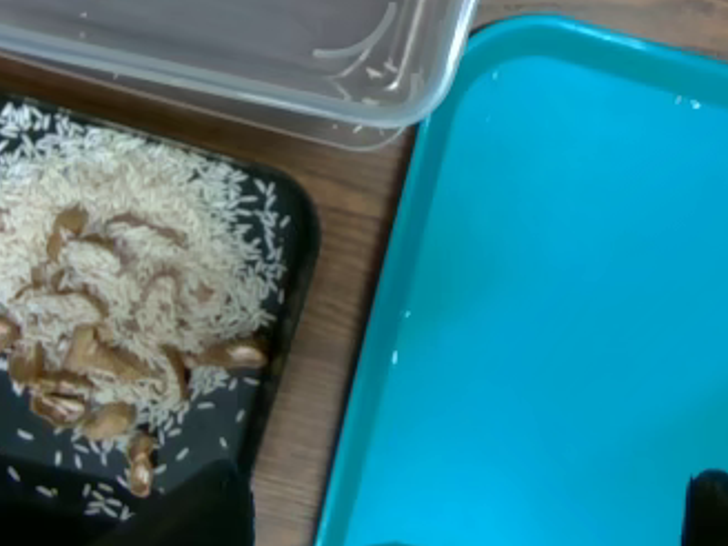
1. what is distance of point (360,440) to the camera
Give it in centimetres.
32.7 centimetres
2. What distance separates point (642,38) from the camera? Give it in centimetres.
29.1 centimetres
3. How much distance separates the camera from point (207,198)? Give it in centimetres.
30.6 centimetres
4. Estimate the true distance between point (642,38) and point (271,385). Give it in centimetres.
21.9 centimetres
